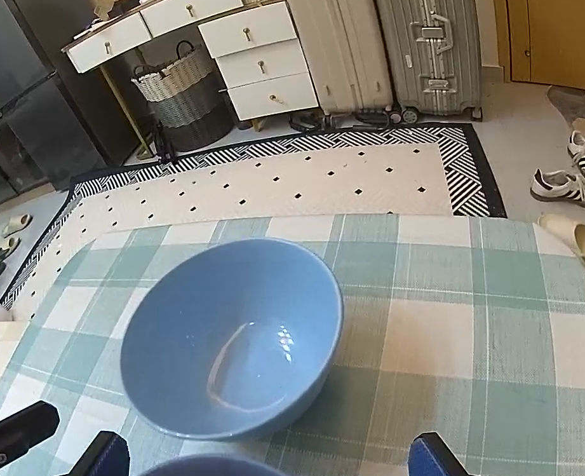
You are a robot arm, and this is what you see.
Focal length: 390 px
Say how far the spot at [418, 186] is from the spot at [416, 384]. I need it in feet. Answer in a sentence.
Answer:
A straight line from the spot at [418, 186] to the spot at [416, 384] would be 3.6 ft long.
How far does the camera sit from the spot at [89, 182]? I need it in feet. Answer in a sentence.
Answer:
Looking through the camera, the spot at [89, 182] is about 7.0 ft away.
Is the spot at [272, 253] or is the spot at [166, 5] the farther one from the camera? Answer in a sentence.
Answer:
In terms of distance to the camera, between the spot at [272, 253] and the spot at [166, 5] the larger belongs to the spot at [166, 5].
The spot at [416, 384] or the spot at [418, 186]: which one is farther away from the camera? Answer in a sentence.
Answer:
Given the spot at [416, 384] and the spot at [418, 186], the farther one from the lens is the spot at [418, 186].
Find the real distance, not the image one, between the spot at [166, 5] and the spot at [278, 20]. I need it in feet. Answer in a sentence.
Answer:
The segment joining the spot at [166, 5] and the spot at [278, 20] has a length of 1.6 ft.
